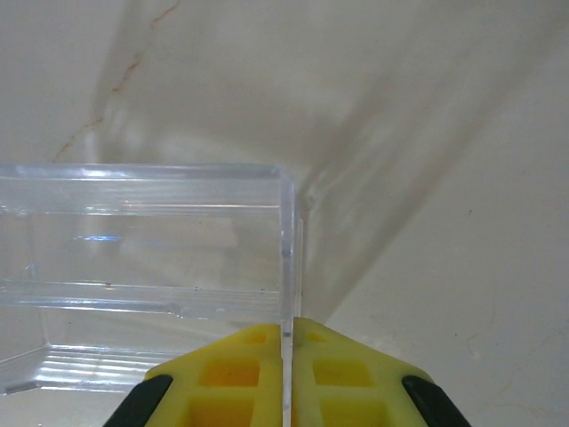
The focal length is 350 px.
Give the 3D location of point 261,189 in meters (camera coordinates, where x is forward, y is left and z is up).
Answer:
(0.125, 0.007, 0.008)

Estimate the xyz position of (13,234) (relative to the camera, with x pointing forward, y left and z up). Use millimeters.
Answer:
(150, 117, -9)

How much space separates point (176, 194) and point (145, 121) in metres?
0.03

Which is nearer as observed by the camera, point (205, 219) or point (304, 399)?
point (304, 399)

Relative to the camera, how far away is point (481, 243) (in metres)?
0.12

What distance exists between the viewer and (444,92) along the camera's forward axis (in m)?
0.11

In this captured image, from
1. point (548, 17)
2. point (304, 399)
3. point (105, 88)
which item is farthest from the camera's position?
point (105, 88)

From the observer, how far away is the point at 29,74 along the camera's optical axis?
0.13 metres

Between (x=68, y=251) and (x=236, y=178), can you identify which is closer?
(x=236, y=178)

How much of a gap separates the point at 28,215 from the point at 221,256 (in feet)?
0.28

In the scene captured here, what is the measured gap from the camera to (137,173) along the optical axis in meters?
0.13

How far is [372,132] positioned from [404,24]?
3.3cm

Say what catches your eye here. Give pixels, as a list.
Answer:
- clear plastic box (151,257)

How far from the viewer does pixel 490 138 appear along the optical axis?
0.11 m

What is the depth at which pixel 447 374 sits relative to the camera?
0.421 feet

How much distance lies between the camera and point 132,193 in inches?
5.33

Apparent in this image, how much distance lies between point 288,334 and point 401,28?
0.313 feet

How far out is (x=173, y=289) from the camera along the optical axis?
142mm
